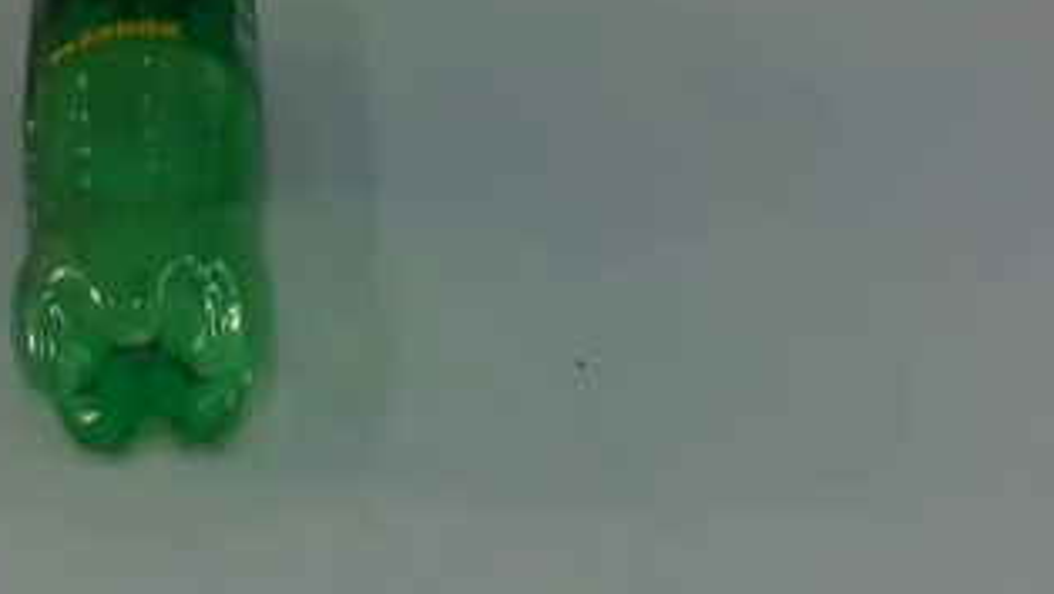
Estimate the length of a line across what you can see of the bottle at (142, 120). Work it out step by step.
Real size ≈ 6.0 cm
Endpoints: (25, 120), (260, 120)
Apparent size = 260 - 25 = 235 px
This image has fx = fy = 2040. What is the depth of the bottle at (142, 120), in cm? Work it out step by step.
Distance from the camera = focal length · real size / apparent size = 2040 · 6.0 / 235 = 52.1 cm
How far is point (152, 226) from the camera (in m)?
0.487
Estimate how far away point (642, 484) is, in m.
0.506
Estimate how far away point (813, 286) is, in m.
0.551
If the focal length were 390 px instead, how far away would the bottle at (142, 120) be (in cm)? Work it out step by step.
Distance from the camera = focal length · real size / apparent size = 390 · 6.0 / 235 = 10.0 cm
